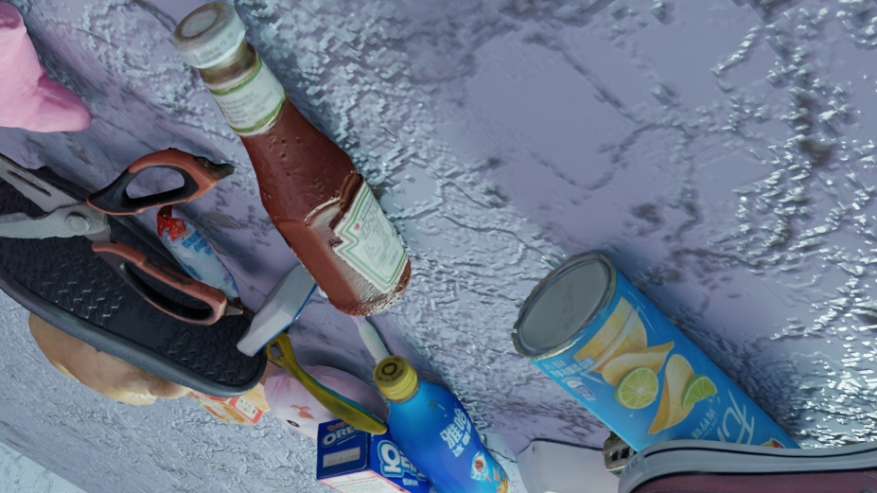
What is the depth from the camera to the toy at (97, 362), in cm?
86.9
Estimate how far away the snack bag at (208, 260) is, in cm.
65.8
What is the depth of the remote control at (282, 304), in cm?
67.4
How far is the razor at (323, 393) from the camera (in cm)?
72.7
